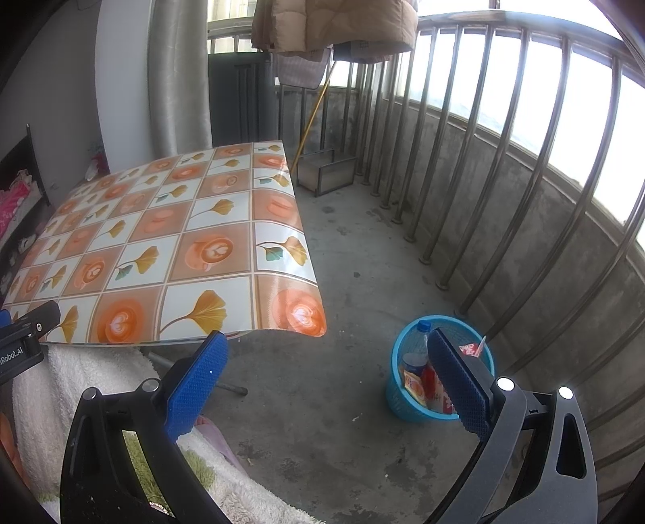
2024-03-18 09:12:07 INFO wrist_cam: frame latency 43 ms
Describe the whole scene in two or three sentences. A gripper with blue pads reaches into a narrow space with a bare grey floor and metal bars along the right side. A table with a checkered cover of leaf and coffee-cup designs stands on the left, and a blue bin holding rubbish sits on the floor. A puffy tan jacket hangs near the top.
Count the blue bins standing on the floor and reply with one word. One
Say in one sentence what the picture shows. The picture shows a gripper's view of a balcony-like space with a patterned table, a blue bin of rubbish and a row of metal bars.
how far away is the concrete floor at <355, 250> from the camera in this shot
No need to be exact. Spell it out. ninety-nine centimetres
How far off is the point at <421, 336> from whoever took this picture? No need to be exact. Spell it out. fifty centimetres
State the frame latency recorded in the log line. 43 ms
